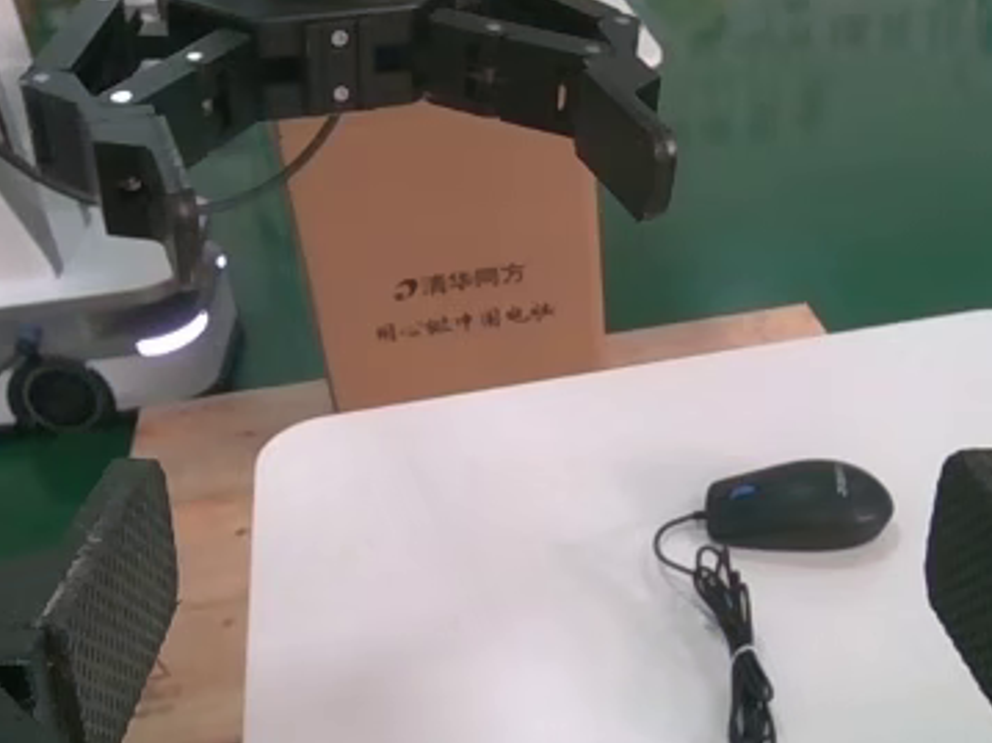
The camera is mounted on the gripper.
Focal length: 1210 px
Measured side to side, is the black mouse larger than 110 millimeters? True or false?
false
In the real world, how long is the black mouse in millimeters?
I make the black mouse about 103 millimeters.
